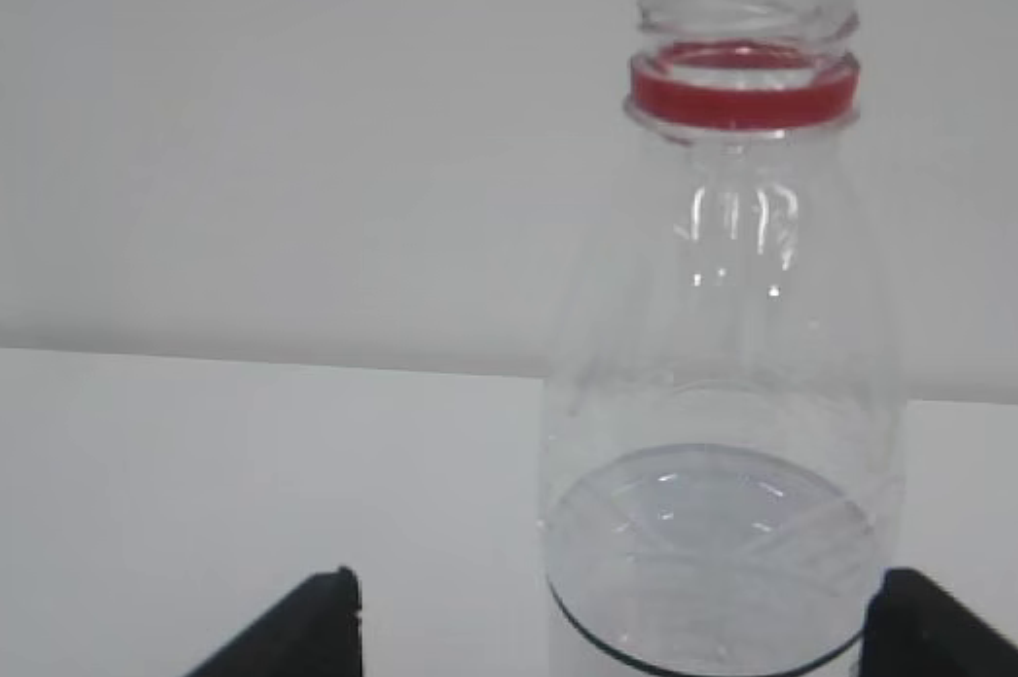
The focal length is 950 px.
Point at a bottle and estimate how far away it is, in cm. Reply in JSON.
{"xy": [719, 559], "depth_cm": 14.7}
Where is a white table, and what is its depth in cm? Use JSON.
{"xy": [220, 481], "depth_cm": 39.0}
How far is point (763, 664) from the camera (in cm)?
14.9
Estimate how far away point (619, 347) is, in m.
0.46
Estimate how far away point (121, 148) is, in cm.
42.9
